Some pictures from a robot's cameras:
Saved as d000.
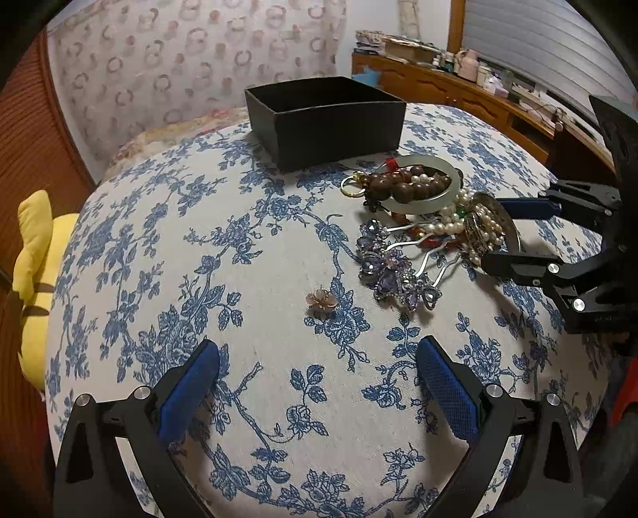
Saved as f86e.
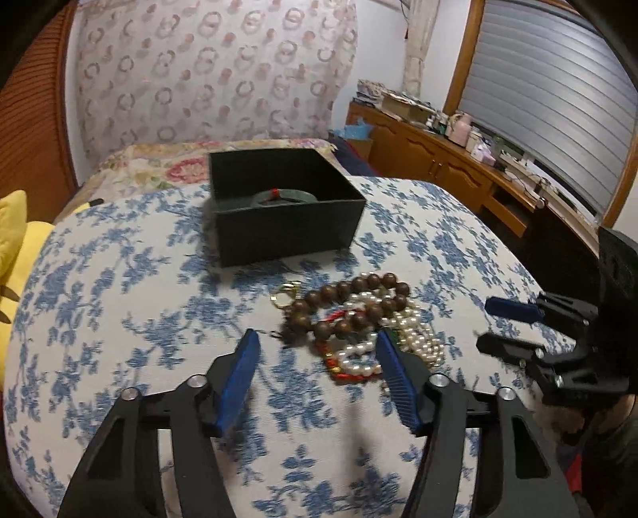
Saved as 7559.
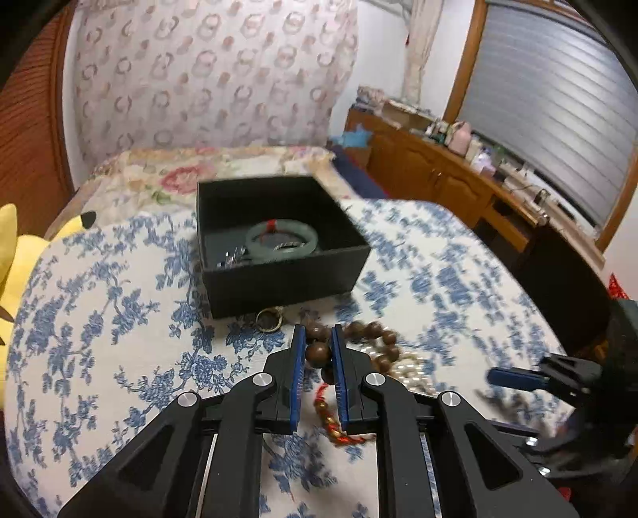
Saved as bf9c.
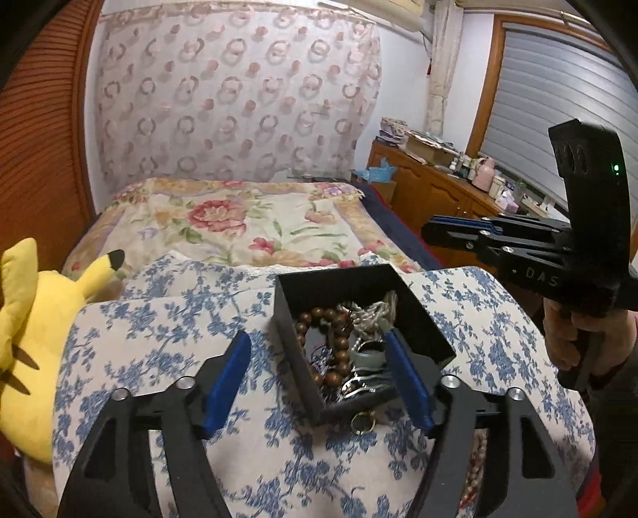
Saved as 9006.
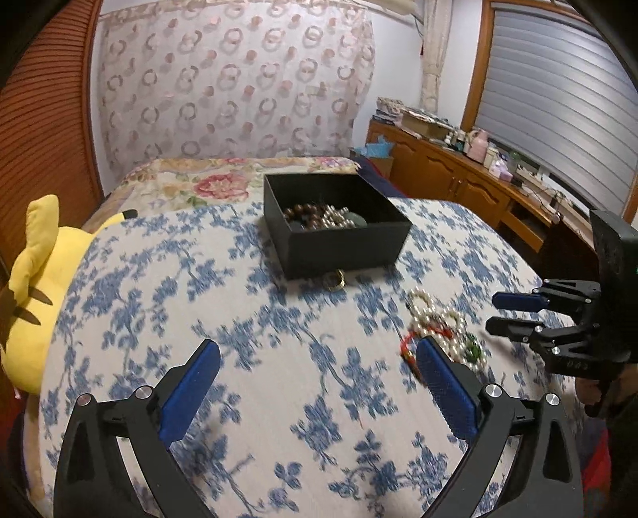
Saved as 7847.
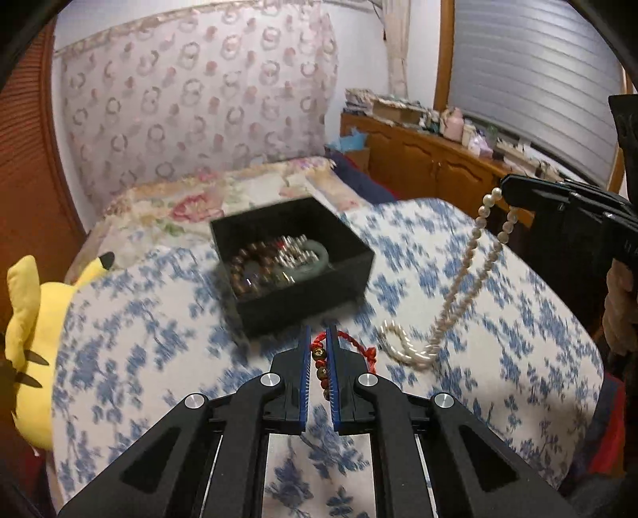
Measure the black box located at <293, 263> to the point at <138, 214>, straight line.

Around 103.7 cm

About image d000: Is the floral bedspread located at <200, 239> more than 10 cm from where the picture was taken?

Yes

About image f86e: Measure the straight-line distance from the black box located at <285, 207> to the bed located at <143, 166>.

Around 112.3 cm

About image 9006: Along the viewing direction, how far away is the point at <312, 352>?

Around 17.9 cm

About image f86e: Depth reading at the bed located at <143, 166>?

Around 84.4 cm

